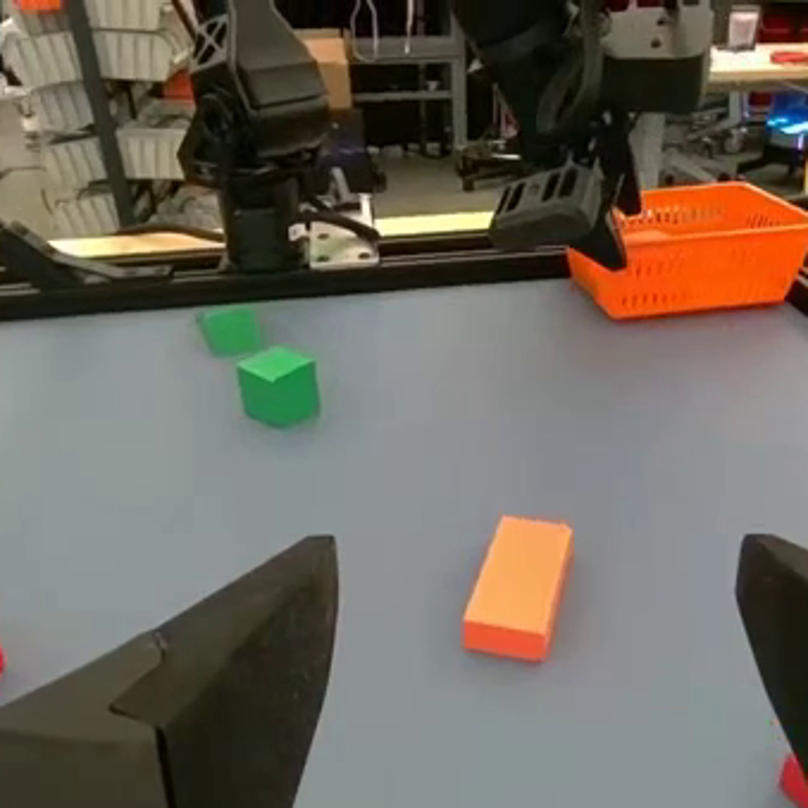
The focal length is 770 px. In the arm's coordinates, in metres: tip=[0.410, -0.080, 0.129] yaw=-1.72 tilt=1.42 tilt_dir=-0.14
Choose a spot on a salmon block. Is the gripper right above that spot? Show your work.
Salmon block: at (518, 585)
Going straight down, the gripper lands: below the picture
Gap right in the picture ≈ 0.006 m
Gap up in the picture ≈ 0.130 m
Picture right, in the arm's axes = (cos(yaw), sin(yaw)) = (cos(-1.72), sin(-1.72)) = (-0.149, -0.989)
Picture up, in the arm's axes = (-sin(yaw), cos(yaw)) = (0.989, -0.149)
Move = gap right × picture right + gap up × picture up = 0.006 × (-0.149, -0.989) + 0.130 × (0.989, -0.149) = (0.128, -0.025) m
New position = tip + move = (0.410, -0.080) + (0.128, -0.025) = (0.538, -0.105) m
Length of the move = √(0.128² + (-0.025)²) = 0.130 m
Lined up (within 0.02 m)? 0.130 ≥ 0.02, so no
